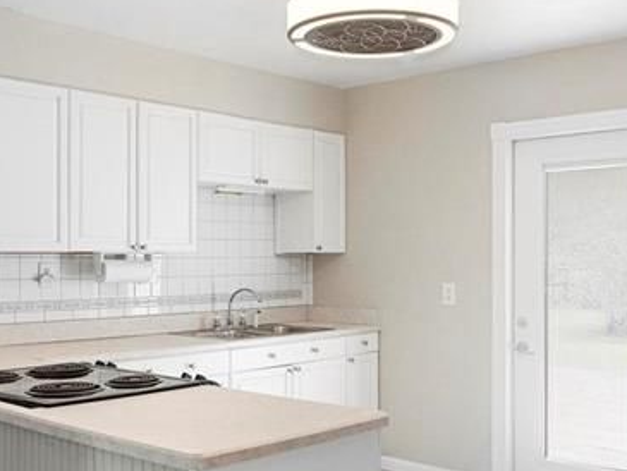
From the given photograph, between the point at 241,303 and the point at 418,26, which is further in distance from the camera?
the point at 241,303

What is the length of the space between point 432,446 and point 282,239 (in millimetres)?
1587

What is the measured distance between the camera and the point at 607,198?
167 inches

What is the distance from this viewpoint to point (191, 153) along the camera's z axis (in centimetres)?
452

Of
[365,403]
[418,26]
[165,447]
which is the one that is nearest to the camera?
[165,447]

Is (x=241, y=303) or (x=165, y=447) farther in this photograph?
(x=241, y=303)

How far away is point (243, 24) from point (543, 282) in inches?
81.8

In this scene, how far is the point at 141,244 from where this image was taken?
4254mm

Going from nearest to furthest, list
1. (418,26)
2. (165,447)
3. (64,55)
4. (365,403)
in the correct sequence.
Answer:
(165,447) → (418,26) → (64,55) → (365,403)

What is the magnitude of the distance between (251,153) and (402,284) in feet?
3.97

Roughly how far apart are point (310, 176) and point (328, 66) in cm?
71

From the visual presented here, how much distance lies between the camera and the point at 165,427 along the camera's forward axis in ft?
6.70

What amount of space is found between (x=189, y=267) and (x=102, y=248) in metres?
0.86

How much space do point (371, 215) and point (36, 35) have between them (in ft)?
7.47

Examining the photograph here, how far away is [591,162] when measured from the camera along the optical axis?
4294mm

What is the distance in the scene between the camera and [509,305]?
4573 mm

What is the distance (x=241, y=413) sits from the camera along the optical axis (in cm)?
222

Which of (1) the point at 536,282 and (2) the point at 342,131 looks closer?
(1) the point at 536,282

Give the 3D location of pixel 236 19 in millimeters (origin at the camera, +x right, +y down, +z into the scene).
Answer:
(-354, -996, 3927)

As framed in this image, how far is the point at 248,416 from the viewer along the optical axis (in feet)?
7.10

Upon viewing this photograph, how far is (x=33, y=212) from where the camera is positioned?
3811mm

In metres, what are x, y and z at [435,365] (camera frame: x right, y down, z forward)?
(0.73, 0.78, 4.91)

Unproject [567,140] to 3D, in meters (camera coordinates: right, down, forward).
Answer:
(1.35, -0.50, 4.39)
